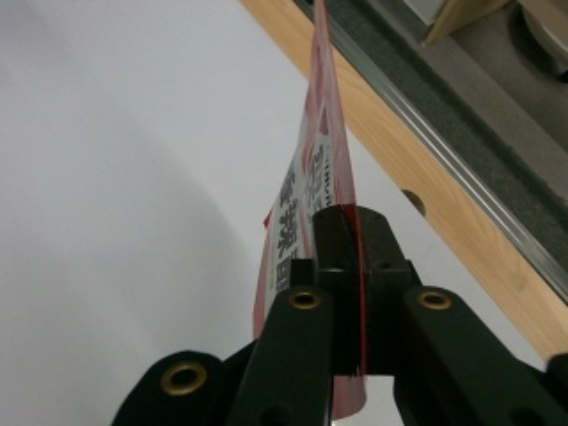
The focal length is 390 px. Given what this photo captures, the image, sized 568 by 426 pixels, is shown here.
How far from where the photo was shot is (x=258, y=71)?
0.47 meters

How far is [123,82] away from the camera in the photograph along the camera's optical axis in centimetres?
42.8

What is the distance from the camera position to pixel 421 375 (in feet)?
0.21

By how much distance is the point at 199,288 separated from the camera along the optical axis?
1.154 feet

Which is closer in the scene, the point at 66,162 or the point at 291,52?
the point at 66,162

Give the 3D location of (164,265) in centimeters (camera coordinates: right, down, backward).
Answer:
(-10.7, 4.7, -35.5)

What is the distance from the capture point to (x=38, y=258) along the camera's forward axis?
341 mm

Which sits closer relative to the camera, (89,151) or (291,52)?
(89,151)

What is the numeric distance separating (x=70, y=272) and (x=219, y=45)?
304 millimetres

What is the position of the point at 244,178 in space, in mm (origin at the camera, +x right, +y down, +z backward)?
(-41, -36, -404)

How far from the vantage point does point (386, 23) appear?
1.48 meters

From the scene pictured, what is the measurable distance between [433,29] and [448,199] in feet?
3.95

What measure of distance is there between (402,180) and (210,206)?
0.755 feet

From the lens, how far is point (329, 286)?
0.263 feet

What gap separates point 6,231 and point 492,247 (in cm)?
49.6

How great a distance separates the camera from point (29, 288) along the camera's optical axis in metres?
0.33

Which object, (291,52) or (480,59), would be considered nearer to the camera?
(291,52)

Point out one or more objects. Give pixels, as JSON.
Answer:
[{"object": "packet", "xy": [318, 167]}]
